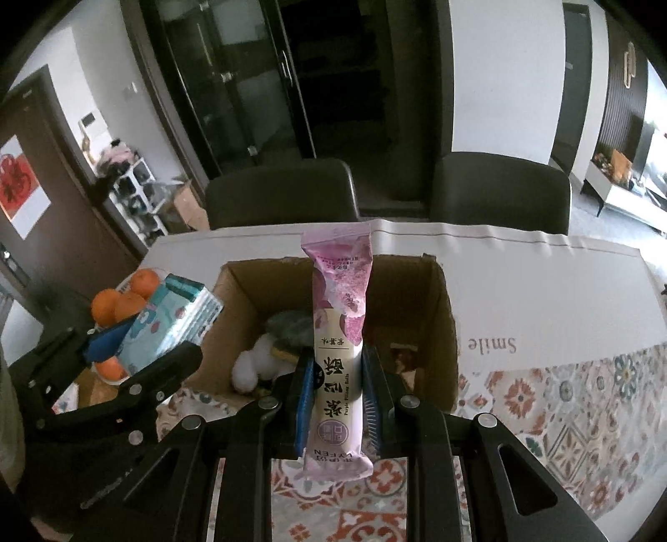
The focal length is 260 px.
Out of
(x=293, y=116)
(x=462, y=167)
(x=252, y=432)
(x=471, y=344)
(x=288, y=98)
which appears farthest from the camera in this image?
(x=293, y=116)

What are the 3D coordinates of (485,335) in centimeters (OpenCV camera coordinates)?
(21.8, 7.1, 32.7)

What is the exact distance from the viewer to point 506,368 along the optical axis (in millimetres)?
291

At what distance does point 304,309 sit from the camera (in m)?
0.325

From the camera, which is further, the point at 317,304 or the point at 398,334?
the point at 398,334

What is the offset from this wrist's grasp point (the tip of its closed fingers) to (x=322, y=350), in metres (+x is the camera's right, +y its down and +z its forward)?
(-0.008, -0.009, -0.021)

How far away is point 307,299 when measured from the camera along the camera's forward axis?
1.021 feet

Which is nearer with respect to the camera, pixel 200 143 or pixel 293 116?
pixel 293 116

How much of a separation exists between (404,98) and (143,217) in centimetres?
185.2

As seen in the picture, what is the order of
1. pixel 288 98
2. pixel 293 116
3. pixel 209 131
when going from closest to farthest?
pixel 288 98 → pixel 293 116 → pixel 209 131

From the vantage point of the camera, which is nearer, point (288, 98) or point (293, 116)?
point (288, 98)

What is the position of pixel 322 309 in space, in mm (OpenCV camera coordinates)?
(-6, 10, 112)

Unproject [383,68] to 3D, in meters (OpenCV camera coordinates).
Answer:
(0.230, -1.087, 0.915)

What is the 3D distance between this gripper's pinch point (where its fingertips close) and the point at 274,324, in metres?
0.169

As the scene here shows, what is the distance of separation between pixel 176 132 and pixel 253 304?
1492 millimetres

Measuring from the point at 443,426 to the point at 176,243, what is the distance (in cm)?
72.1

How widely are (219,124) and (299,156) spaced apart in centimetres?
54.6

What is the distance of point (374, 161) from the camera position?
139.1 cm

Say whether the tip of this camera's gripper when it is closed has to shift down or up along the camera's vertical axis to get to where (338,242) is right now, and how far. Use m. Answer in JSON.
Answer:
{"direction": "up", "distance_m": 0.058}

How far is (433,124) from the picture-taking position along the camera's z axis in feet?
3.613

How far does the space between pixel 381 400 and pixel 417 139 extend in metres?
1.497

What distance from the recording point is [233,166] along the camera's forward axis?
142.8 cm

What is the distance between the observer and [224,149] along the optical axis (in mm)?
1326

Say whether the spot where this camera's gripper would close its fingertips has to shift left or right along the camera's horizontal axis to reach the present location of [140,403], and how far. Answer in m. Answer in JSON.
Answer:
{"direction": "left", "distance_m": 0.085}

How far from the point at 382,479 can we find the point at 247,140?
161.5 cm

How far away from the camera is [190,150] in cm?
126.3

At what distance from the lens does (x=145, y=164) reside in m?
1.248
